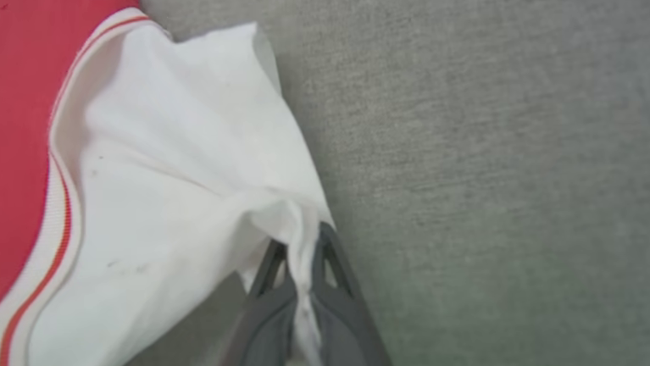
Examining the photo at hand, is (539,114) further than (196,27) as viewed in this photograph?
No

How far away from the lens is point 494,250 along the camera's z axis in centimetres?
11.6

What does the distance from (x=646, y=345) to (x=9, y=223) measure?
0.677 ft

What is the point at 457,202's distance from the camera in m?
0.122

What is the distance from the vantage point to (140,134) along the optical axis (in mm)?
127

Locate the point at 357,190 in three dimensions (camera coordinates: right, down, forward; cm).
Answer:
(1.0, 0.2, 12.9)

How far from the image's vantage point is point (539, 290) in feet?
0.365

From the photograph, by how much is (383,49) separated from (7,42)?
0.167 m

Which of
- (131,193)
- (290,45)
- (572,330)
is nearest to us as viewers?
(572,330)

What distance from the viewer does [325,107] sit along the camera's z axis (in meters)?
0.139

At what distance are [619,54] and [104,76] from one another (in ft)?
0.526

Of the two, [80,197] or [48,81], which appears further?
[48,81]

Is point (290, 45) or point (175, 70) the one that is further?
point (290, 45)

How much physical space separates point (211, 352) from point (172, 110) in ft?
0.248

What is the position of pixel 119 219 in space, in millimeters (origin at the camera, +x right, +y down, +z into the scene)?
(-65, 11, 126)

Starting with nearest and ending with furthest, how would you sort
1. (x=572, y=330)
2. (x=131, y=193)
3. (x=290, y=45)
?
(x=572, y=330) → (x=131, y=193) → (x=290, y=45)

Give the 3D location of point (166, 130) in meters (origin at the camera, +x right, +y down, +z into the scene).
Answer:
(-0.048, -0.016, 0.124)

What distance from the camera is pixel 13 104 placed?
165 mm

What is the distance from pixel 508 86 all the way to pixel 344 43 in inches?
2.14

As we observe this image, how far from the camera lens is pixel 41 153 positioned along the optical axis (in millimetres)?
154

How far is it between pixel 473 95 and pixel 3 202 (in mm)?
174

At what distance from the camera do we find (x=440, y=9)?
142mm

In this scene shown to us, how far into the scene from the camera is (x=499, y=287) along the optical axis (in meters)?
0.113
